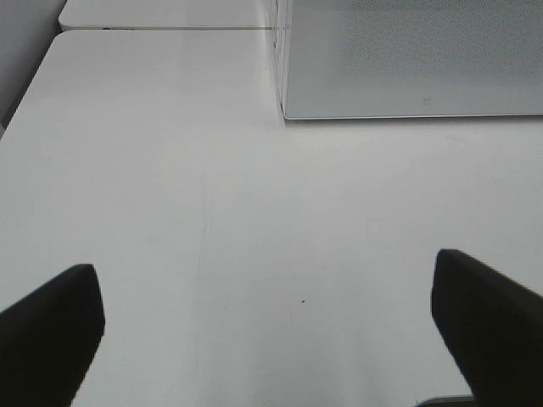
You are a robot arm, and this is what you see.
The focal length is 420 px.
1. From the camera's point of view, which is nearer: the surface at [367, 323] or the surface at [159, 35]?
the surface at [367, 323]
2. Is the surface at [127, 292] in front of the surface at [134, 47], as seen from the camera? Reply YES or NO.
YES
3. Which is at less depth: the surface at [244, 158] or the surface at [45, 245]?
the surface at [45, 245]
